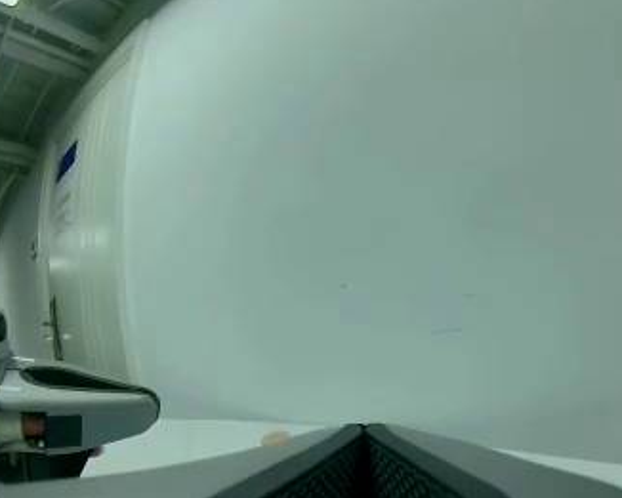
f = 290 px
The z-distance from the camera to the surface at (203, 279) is 62.4 cm.
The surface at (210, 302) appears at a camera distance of 60.7 cm.
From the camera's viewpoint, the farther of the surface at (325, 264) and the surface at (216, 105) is the surface at (216, 105).
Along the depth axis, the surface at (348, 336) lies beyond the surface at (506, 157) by 9.5 cm.
